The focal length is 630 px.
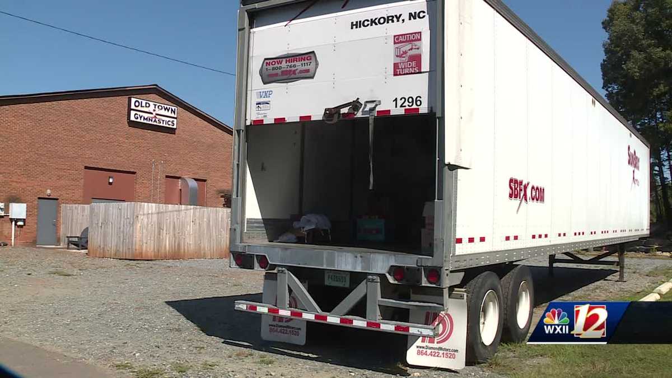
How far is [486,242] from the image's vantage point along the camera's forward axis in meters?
7.05

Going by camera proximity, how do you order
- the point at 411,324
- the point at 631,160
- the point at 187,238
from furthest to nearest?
the point at 187,238
the point at 631,160
the point at 411,324

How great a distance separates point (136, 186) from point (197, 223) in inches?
358

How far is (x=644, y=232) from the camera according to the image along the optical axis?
17.8 m

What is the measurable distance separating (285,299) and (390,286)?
1.23 m

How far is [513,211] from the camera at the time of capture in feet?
25.4

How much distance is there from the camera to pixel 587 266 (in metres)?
21.0

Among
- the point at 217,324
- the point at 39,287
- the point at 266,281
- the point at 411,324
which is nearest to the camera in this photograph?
the point at 411,324

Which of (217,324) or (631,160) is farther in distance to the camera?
(631,160)

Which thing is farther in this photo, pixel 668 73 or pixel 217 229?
pixel 668 73

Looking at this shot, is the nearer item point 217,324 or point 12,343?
point 12,343

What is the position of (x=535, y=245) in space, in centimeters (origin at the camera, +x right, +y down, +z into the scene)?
(270, 77, 853)

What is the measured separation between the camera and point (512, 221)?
303 inches

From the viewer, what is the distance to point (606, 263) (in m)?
15.8

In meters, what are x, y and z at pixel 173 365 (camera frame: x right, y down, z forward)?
(-1.72, 1.87, 6.67)

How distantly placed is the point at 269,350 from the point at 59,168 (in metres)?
23.7

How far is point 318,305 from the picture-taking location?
740 centimetres

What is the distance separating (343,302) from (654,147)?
32537 mm

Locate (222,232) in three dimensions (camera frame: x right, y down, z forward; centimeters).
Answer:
(-439, 168, 2427)

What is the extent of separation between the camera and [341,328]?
834cm

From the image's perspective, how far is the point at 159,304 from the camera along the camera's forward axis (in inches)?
427

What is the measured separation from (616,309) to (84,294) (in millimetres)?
10966

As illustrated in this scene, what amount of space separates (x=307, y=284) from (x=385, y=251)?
1039mm
